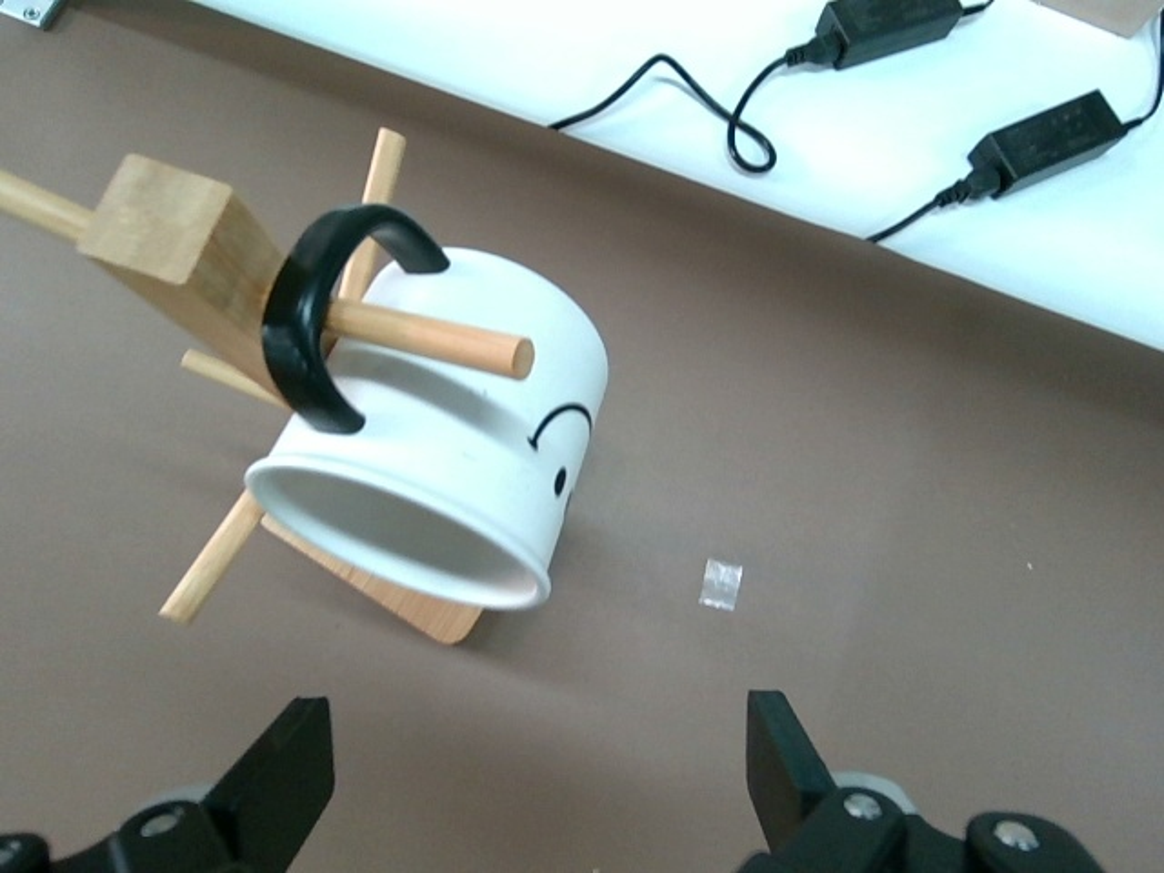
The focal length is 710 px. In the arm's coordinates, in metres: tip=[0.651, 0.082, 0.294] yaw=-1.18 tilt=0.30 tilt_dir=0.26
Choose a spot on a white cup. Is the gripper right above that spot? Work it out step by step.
White cup: at (442, 499)
Going straight down, the gripper lands at: (557, 638)
Gap right in the picture ≈ -0.025 m
Gap up in the picture ≈ 0.050 m
Picture right, in the arm's axes = (cos(yaw), sin(yaw)) = (cos(-1.18), sin(-1.18)) = (0.381, -0.925)
Picture up, in the arm's axes = (-sin(yaw), cos(yaw)) = (0.925, 0.381)
Move = gap right × picture right + gap up × picture up = -0.025 × (0.381, -0.925) + 0.050 × (0.925, 0.381) = (0.037, 0.042) m
Target = tip + move = (0.651, 0.082) + (0.037, 0.042) = (0.688, 0.124) m
Distance to move = √(0.037² + 0.042²) = 0.056 m
Lined up (within 0.02 m)? 0.056 ≥ 0.02, so no
